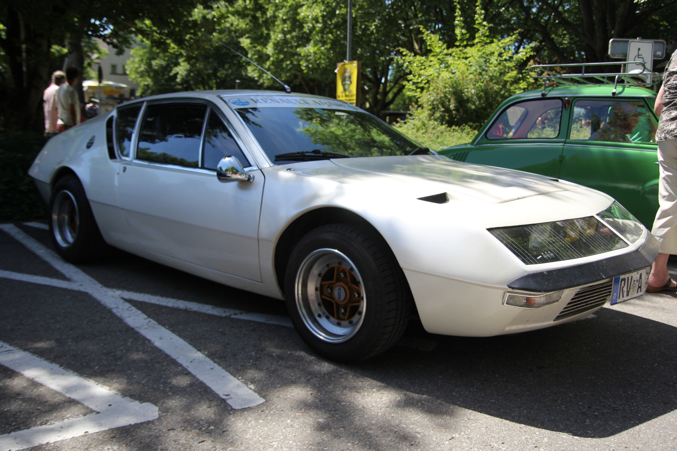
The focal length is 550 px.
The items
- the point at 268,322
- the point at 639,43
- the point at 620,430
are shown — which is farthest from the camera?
the point at 639,43

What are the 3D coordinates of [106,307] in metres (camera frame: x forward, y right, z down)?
(3.79, -1.59, 0.56)

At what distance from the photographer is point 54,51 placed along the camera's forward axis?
14336mm

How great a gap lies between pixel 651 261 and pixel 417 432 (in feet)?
5.02

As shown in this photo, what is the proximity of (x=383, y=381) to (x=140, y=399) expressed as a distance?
1146 millimetres

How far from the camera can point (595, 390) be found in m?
2.62

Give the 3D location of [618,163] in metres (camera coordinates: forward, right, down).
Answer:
(4.93, 2.49, -0.55)

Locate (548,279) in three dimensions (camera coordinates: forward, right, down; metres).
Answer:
(2.37, 0.90, 0.23)

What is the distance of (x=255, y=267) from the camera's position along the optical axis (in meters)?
3.23

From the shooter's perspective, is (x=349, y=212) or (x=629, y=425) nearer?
(x=629, y=425)

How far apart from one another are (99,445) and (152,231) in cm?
193

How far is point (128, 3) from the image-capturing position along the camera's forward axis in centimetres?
888

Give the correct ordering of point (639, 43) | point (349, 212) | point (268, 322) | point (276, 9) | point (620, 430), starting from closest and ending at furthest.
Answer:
point (620, 430)
point (349, 212)
point (268, 322)
point (639, 43)
point (276, 9)

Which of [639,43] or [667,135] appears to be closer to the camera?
[667,135]

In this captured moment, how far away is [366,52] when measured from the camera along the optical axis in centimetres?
2491

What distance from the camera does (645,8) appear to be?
610 inches

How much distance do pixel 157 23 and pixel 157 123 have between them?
701 cm

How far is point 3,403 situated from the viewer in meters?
2.47

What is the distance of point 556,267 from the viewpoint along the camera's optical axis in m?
2.41

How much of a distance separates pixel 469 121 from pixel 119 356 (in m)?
12.3

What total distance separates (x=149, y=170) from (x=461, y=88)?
1108 cm

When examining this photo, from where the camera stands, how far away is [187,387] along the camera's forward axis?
8.71ft
